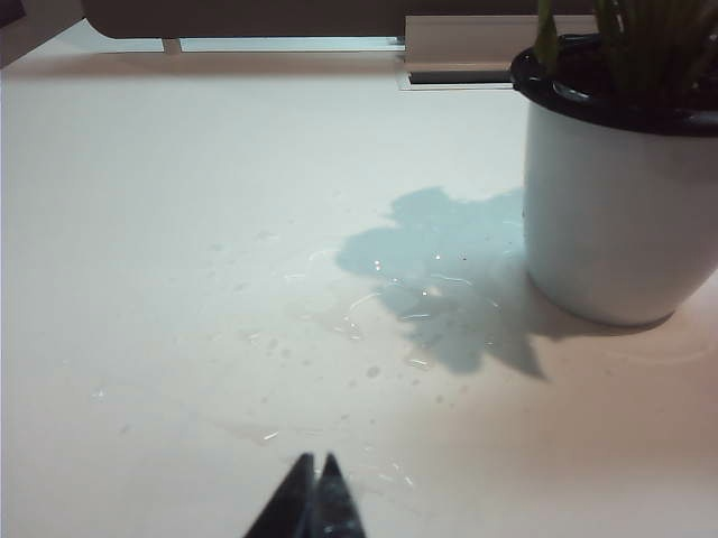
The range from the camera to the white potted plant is 9.0 inches.
